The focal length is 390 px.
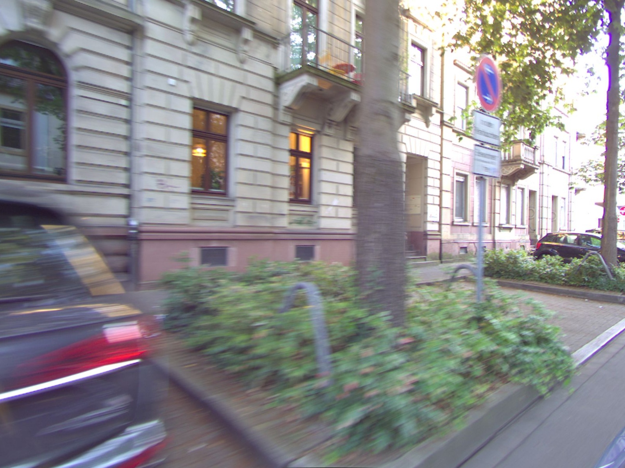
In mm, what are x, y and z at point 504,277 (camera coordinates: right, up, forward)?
(5197, -1119, 10273)

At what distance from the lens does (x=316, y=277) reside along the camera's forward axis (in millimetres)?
4946

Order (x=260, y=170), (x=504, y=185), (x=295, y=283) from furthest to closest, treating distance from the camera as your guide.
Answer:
(x=504, y=185), (x=260, y=170), (x=295, y=283)

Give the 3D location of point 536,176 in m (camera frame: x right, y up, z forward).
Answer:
(12.14, 3.02, 20.47)

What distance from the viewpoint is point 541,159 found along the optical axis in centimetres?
2091

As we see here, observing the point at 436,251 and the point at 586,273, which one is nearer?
the point at 586,273

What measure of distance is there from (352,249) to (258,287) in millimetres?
5686

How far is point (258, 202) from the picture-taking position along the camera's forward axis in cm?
895

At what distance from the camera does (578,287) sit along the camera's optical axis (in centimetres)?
883

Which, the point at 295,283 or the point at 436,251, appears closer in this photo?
the point at 295,283

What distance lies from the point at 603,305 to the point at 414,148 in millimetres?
7213

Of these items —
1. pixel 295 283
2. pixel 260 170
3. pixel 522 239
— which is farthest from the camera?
pixel 522 239

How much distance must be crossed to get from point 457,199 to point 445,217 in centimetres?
160

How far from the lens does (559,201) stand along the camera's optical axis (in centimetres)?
2333

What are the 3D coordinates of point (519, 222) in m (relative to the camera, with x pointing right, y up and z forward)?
(10.43, 0.56, 19.08)

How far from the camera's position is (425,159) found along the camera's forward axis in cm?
1356

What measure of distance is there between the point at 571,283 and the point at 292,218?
7055 millimetres

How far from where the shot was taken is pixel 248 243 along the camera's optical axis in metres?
8.79

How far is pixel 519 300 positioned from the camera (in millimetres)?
7930

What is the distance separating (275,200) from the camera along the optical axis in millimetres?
9423

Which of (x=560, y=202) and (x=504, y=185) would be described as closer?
(x=504, y=185)

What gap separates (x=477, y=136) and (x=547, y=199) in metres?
20.5

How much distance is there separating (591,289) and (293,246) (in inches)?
275
